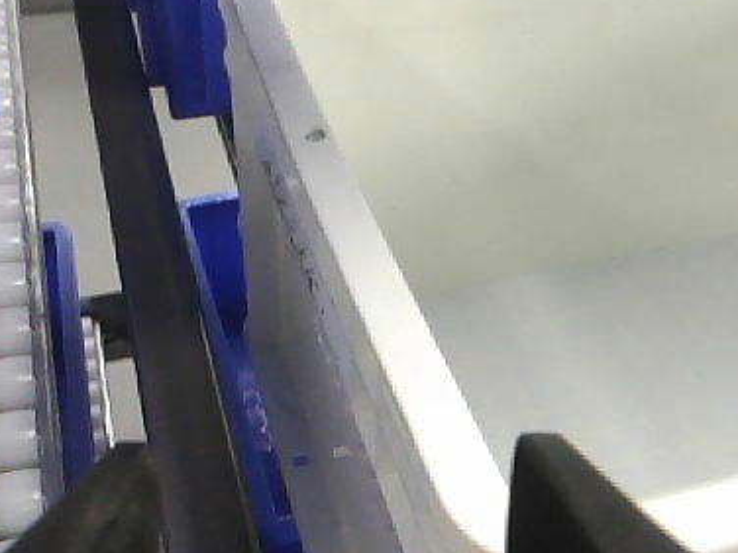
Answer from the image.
Is it the spot at pixel [242, 40] or the spot at pixel [576, 91] that's closer to the camera?

the spot at pixel [242, 40]

Between the dark metal bar at [156, 324] and the spot at pixel [189, 481], which is at greater depth?

the dark metal bar at [156, 324]

For this image, is the camera closer to the spot at pixel [81, 22] or not, when compared with the spot at pixel [556, 206]?

nope

If I'm looking through this camera, how far away is the spot at pixel [558, 363]?

0.499 meters

Could you work out the distance between the dark metal bar at [156, 324] and the spot at pixel [558, 363]?

0.206 meters

Give an estimate of the distance between the spot at pixel [189, 481] and the spot at pixel [556, 206].

0.238 meters

Need depth of the spot at pixel [391, 153] from the camera.

0.458 meters

Estimate the true distance between the spot at pixel [242, 40] and the spot at pixel [391, 153].

0.135 meters

